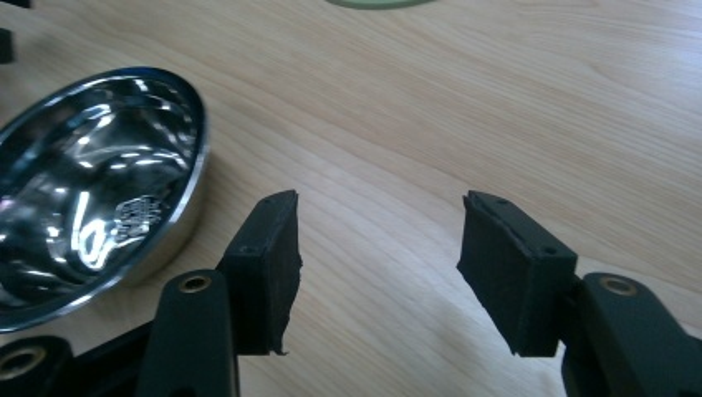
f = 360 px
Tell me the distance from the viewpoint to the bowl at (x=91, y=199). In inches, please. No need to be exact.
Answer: ~8 inches.
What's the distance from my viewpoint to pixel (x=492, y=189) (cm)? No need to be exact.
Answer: ~17 centimeters.
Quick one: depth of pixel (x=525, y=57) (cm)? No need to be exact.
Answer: ~20 centimeters.
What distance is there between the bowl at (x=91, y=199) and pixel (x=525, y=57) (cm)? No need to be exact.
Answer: ~26 centimeters.
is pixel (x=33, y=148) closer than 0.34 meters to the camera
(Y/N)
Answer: Y.
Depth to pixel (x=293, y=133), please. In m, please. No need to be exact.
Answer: ~0.21 meters.
